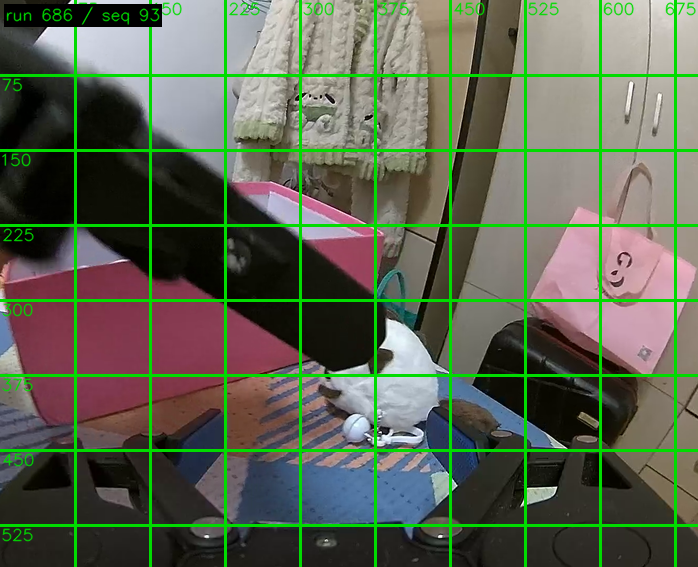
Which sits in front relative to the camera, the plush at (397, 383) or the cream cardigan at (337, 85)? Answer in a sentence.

Comparing how far the plush at (397, 383) and the cream cardigan at (337, 85) are from the camera, the nearer is the plush.

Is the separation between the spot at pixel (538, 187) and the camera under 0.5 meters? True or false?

false

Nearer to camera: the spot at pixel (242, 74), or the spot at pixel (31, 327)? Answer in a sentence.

The spot at pixel (242, 74) and the spot at pixel (31, 327) differ in depth, and the closer of them is the spot at pixel (31, 327).

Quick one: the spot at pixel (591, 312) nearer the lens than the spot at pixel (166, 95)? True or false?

true

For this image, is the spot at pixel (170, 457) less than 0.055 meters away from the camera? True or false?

false

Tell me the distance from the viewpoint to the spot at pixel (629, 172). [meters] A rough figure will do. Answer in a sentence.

The spot at pixel (629, 172) appears at a camera distance of 0.67 meters.

